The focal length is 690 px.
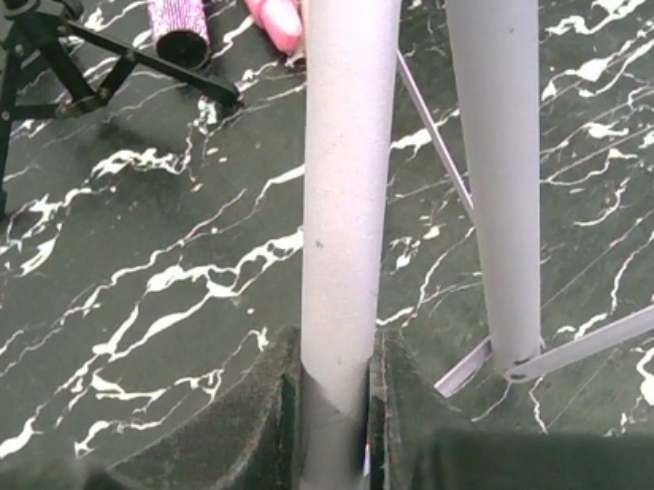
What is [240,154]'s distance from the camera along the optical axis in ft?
1.39

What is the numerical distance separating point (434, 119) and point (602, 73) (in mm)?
101

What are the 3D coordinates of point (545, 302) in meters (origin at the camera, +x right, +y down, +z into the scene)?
(0.103, 0.027, 0.316)

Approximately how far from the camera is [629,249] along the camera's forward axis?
0.32m

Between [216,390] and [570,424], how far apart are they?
16.4 centimetres

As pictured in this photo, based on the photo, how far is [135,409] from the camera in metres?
0.34

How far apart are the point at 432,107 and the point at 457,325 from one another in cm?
14.7

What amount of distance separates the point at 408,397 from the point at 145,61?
379 millimetres

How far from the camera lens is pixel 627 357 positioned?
0.29 m

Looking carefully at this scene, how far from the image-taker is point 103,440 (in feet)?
1.10

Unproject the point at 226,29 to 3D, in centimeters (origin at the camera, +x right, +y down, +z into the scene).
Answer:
(-7.1, -15.4, 49.9)

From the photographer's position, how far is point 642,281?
31.0 cm

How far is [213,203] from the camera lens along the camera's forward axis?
40.5 centimetres

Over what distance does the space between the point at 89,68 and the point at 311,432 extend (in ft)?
1.49

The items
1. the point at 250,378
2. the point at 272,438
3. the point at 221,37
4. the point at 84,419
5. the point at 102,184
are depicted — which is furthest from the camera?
the point at 221,37

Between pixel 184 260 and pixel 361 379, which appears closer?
pixel 361 379

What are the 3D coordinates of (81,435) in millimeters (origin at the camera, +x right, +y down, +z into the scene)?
(-118, 92, 339)

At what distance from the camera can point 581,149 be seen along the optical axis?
0.36 meters

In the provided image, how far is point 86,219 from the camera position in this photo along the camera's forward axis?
1.392 feet

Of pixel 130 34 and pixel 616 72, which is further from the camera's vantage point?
pixel 130 34

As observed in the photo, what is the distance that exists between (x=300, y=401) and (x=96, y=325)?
0.29 meters

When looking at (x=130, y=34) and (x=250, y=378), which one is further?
(x=130, y=34)

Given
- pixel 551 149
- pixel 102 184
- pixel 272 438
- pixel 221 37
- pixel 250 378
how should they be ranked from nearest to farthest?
pixel 272 438
pixel 250 378
pixel 551 149
pixel 102 184
pixel 221 37
